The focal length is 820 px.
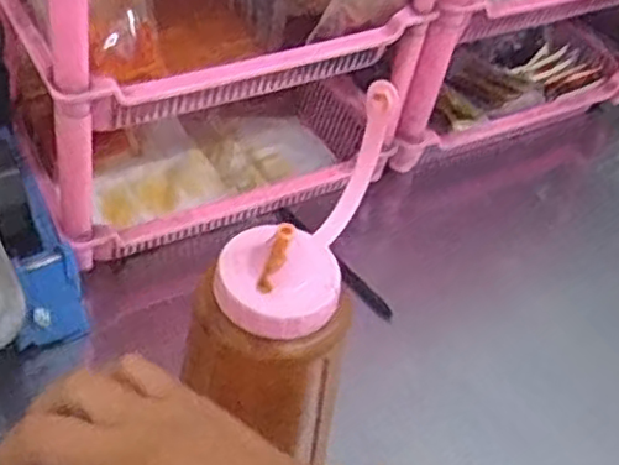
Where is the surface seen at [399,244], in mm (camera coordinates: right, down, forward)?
(83, 10, 783)

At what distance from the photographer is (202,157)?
0.721 meters

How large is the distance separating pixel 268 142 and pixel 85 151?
9.99 inches

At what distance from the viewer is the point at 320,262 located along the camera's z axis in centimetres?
39.2

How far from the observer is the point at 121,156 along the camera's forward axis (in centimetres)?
71.4

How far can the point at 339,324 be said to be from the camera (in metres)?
0.393

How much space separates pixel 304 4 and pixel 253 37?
0.062 m

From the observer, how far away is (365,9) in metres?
0.585

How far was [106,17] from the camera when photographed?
0.570m

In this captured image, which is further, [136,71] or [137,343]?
[137,343]

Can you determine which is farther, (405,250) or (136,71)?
(405,250)

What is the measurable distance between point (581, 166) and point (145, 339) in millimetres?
557

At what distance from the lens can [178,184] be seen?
0.697 metres

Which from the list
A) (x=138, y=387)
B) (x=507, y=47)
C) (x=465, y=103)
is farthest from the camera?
(x=507, y=47)

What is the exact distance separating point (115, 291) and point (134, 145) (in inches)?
5.77

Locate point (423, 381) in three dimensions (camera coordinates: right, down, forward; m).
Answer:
(0.082, 0.109, 0.626)

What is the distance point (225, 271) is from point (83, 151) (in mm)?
198

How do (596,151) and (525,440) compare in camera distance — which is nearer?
(525,440)

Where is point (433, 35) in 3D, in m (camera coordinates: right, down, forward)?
(0.094, -0.152, 0.639)

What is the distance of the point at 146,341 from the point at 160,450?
35.9 cm

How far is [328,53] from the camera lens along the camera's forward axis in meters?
0.589

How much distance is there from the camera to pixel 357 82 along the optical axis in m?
0.732

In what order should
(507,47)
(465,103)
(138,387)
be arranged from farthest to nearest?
(507,47)
(465,103)
(138,387)
